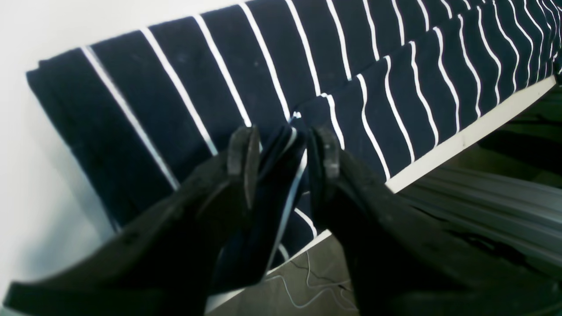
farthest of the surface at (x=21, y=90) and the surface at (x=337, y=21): surface at (x=337, y=21)
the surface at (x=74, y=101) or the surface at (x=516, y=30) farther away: surface at (x=516, y=30)
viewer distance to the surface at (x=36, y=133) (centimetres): 11.1
